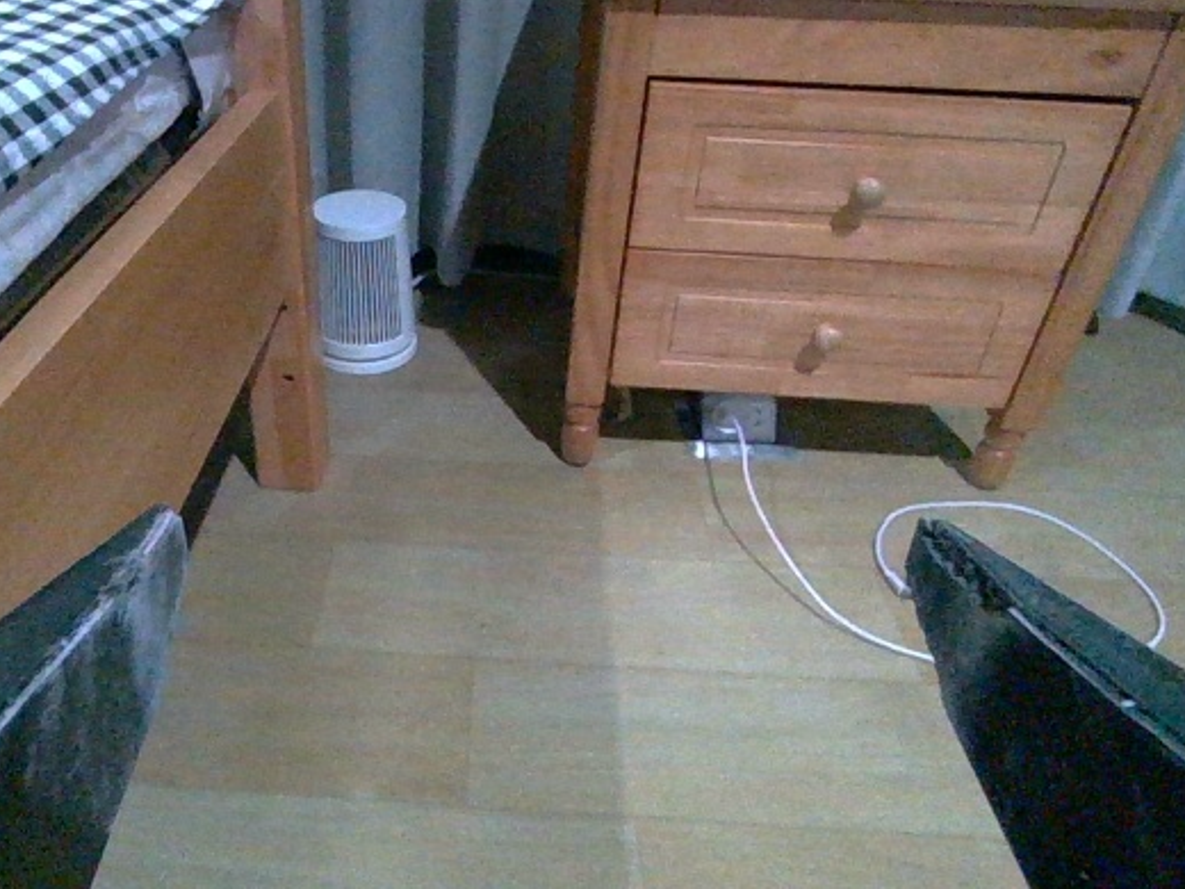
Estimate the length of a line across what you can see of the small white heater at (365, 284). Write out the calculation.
Actual size ≈ 19.9 cm
Edges: (360, 189), (371, 371)
Apparent size = √((371 - 360)² + (371 - 189)²) = 182 px
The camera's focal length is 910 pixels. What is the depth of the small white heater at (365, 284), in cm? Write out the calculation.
Distance = focal length · actual size / apparent size = 910 · 19.9 / 182 = 99.5 cm
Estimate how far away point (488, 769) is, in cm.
65.6
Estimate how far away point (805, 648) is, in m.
0.74
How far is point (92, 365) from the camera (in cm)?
40.3
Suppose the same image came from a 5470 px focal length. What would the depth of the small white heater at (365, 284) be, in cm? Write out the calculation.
Distance = focal length · actual size / apparent size = 5470 · 19.9 / 182 = 598.1 cm
